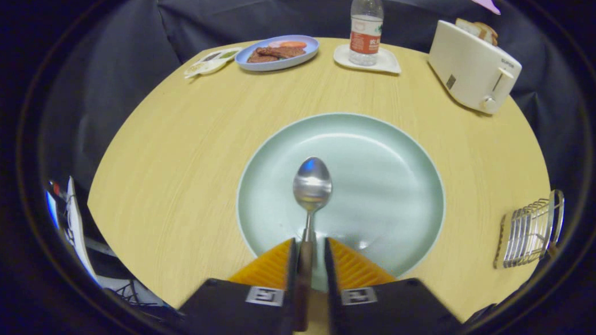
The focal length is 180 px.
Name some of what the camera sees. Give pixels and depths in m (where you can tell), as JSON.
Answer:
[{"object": "small pale dish", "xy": [208, 63], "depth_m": 0.386}, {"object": "small white tray", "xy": [385, 63], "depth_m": 0.311}, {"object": "spoon", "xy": [312, 197], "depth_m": 0.171}, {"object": "water bottle", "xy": [366, 23]}, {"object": "white toaster", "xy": [472, 69]}, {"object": "pale green plate", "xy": [389, 180], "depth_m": 0.176}]

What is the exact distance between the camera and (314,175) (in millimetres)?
179

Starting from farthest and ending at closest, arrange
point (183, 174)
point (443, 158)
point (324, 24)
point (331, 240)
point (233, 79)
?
point (324, 24) → point (233, 79) → point (183, 174) → point (443, 158) → point (331, 240)

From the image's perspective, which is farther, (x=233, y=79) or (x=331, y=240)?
(x=233, y=79)

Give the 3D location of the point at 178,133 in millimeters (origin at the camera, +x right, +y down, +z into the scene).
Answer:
(-209, -64, 266)

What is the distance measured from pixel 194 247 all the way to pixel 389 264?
20.6 cm

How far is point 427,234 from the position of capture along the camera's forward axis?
0.430 feet

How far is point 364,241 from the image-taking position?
5.95 inches

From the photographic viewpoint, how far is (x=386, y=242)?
0.14m

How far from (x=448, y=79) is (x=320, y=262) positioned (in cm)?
39.8

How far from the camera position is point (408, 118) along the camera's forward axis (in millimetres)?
226

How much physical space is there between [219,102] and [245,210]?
240 millimetres

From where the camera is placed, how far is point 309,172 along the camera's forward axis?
0.594 feet

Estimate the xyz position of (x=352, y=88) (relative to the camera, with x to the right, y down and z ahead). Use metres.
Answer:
(0.089, -0.153, 0.274)

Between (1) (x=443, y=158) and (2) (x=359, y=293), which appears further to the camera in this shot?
(1) (x=443, y=158)

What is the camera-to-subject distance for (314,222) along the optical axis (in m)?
0.17

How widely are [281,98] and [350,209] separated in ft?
0.72

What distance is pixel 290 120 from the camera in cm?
24.5
